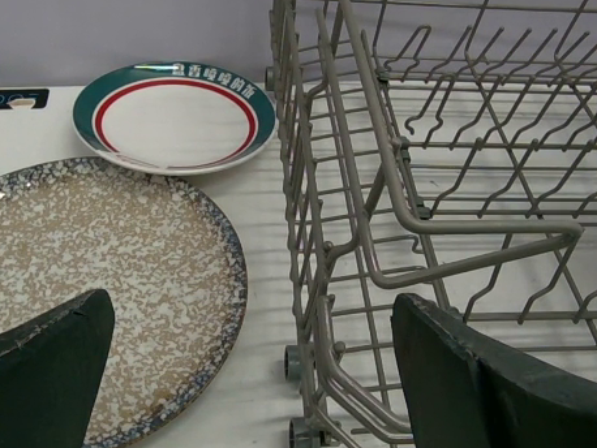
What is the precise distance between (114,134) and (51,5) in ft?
0.464

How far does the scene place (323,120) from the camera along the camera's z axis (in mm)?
546

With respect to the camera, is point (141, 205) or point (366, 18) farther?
point (366, 18)

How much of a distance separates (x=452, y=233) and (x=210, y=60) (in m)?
0.467

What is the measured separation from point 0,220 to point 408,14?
1.498 ft

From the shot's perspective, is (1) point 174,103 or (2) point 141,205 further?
(1) point 174,103

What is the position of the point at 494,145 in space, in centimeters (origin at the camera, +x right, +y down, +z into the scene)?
(19.0, -7.6, 51.2)

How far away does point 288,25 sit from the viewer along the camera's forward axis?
38.7cm

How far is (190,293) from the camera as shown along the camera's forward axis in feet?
1.312

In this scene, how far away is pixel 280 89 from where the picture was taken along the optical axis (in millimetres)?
490

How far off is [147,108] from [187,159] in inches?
3.42

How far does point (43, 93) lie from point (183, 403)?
39.6 centimetres

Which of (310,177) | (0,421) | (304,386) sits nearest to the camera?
(0,421)

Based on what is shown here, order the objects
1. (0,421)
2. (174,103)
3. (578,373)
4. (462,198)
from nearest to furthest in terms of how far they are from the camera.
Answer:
(0,421)
(578,373)
(462,198)
(174,103)

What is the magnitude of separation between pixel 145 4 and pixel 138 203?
0.211 metres

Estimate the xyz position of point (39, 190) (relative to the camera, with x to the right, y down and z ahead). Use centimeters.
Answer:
(-23.2, -3.0, 44.5)

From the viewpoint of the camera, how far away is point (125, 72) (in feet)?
1.796

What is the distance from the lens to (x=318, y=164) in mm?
506

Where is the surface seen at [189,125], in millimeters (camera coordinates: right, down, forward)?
(-112, -101, 525)

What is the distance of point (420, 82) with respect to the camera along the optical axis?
60.8cm

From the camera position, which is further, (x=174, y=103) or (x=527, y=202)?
(x=174, y=103)

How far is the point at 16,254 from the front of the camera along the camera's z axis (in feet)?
1.325

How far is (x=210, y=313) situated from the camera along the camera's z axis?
388mm
